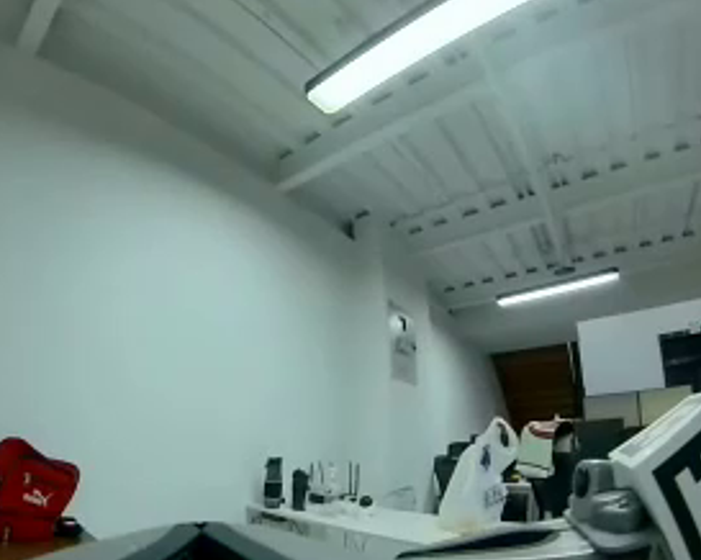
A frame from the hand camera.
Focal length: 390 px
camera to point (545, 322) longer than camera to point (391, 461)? yep
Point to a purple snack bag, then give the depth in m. I can't tell, because I don't see any purple snack bag.
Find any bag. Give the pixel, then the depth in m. (21, 491), 0.71 m
